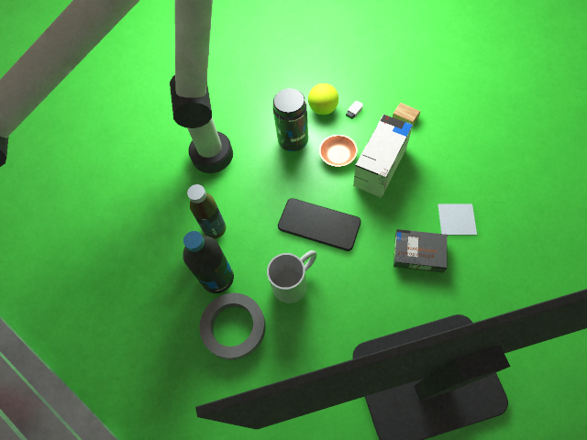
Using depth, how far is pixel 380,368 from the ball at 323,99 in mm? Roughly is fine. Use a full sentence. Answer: The distance of pixel 380,368 from the ball at 323,99 is about 678 mm.
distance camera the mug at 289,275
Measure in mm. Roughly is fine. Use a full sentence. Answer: The estimated depth of the mug at 289,275 from the camera is 869 mm.
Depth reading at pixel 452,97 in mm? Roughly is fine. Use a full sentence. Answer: The distance between the lens and pixel 452,97 is 1030 mm.
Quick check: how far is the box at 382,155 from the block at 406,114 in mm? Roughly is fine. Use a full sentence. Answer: Measured in 3D, the distance from the box at 382,155 to the block at 406,114 is 169 mm.
